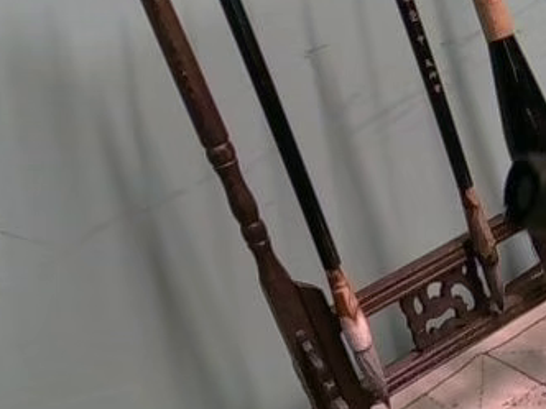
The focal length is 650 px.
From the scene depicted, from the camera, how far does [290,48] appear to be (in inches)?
15.55

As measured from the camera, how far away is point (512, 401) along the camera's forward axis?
0.28 metres

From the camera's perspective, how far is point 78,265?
14.73 inches

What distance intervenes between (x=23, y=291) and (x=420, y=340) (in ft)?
0.72

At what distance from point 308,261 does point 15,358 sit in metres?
0.18

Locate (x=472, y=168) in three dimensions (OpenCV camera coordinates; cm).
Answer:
(13.8, -2.5, 45.6)

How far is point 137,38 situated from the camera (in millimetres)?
363

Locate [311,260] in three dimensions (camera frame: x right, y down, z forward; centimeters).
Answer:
(2.4, 3.5, 41.4)

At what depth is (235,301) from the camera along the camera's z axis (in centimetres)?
41.4

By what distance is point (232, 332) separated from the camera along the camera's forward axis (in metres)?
0.42

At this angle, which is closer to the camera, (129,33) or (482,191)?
(129,33)

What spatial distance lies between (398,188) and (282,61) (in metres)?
0.12

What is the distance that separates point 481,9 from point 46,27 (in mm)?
222

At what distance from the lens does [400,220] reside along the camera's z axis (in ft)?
1.46

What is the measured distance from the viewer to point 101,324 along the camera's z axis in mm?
386

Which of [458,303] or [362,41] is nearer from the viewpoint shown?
[458,303]

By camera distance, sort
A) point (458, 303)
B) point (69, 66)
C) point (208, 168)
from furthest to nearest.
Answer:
point (208, 168) > point (69, 66) > point (458, 303)

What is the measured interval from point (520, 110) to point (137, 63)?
206 millimetres

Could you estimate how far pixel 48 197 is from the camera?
0.36 m

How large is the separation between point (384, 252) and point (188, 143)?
0.15 m

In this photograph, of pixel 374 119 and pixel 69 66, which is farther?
pixel 374 119

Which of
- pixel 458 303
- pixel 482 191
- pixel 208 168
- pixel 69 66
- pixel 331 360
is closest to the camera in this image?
pixel 331 360

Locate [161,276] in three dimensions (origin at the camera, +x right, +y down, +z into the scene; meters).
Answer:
(-0.068, 0.044, 0.394)
